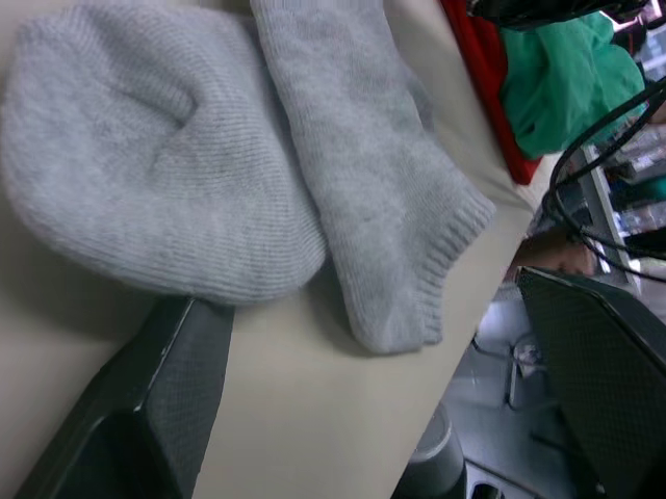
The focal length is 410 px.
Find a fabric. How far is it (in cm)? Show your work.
Position in the image: (567, 77)
Opposite edges: (501, 100), (630, 57)
Apparent span = √((630 − 501)² + (100 − 57)²) = 136 px
Physical span ≈ 9.9 cm
Distance from the camera = focal length × physical span ÷ apparent span = 410 × 9.9 ÷ 136 = 29.8 cm
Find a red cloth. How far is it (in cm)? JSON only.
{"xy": [477, 35], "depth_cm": 28.5}
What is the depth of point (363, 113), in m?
0.146
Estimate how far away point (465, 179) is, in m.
0.166
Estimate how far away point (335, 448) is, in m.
0.110
